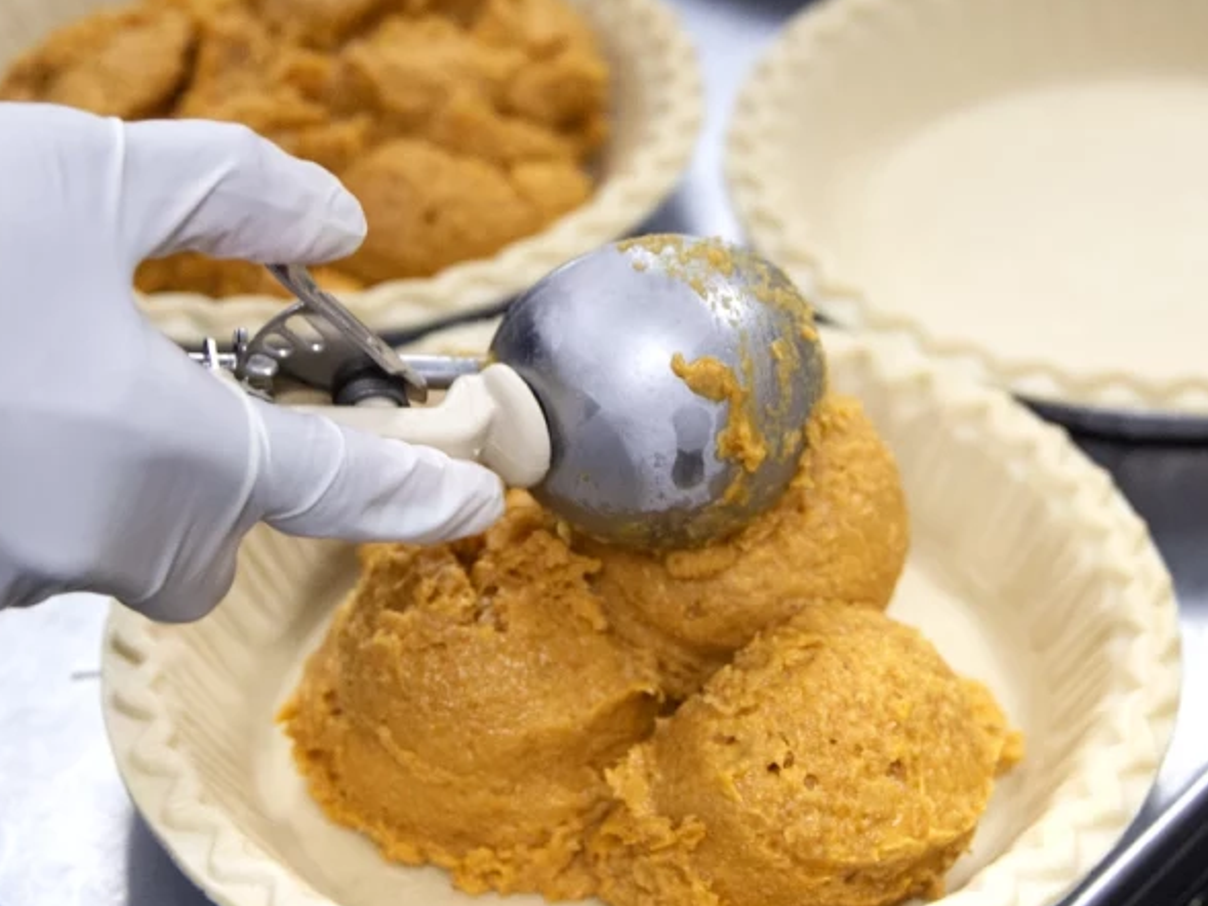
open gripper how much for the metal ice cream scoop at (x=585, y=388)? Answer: 63 mm
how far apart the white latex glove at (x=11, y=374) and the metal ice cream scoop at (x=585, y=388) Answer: 130 mm
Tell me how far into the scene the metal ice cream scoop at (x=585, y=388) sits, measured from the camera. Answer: 707 mm
